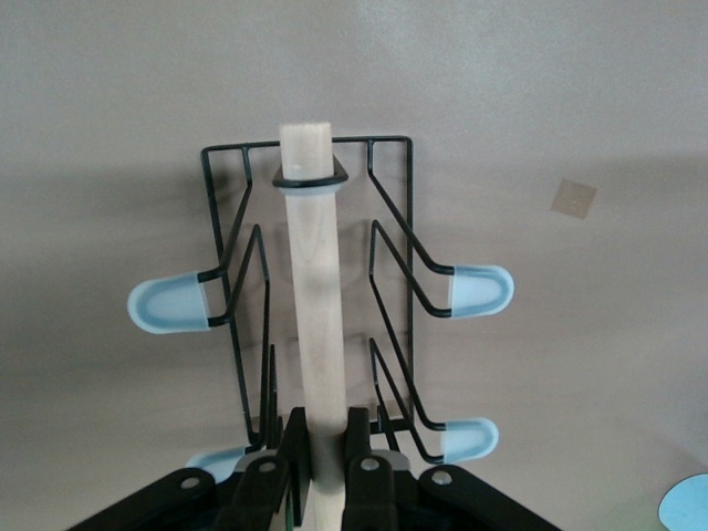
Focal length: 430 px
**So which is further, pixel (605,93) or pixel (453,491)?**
pixel (605,93)

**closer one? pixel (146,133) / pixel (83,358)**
pixel (146,133)

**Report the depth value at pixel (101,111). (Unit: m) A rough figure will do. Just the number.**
0.26

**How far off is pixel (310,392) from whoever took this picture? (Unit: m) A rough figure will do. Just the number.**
0.13

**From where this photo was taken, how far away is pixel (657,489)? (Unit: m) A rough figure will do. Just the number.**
0.42

